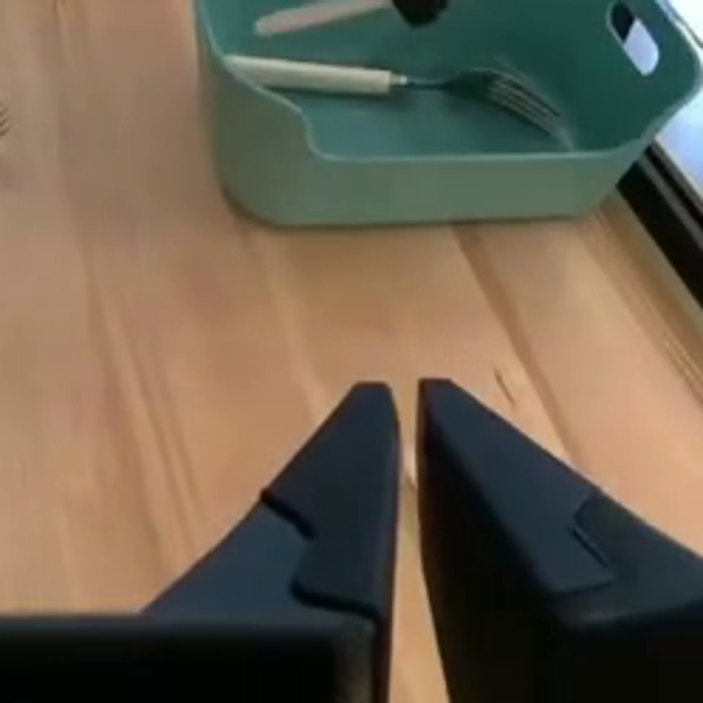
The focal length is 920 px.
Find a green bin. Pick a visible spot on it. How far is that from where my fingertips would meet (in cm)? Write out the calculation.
Where the fingertips would meet: pixel (408, 419), depth: about 10.9 cm
Green bin: pixel (419, 159), depth: about 35.8 cm
Forward = object depth - fingertip depth = 35.8 - 10.9 = 24.9 cm
Right of the fingertips: about 2.8 cm
Down from the fingertips: about -5.9 cm
Straight-line distance = sqrt(forward^2 + right^2 + down^2) = sqrt(24.9^2 + 2.8^2 + (-5.9)^2) = 25.7 cm
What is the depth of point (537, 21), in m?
0.462
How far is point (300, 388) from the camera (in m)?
0.335
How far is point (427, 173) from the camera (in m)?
0.365
